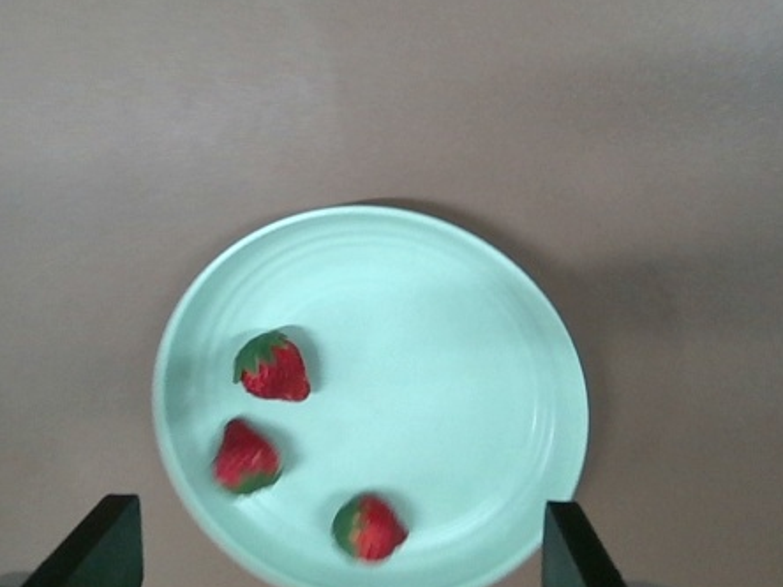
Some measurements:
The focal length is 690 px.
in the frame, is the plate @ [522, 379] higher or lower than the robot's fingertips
higher
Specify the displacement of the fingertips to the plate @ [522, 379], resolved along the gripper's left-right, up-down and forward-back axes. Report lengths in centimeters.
7.3 cm right, then 0.3 cm up, then 15.2 cm forward
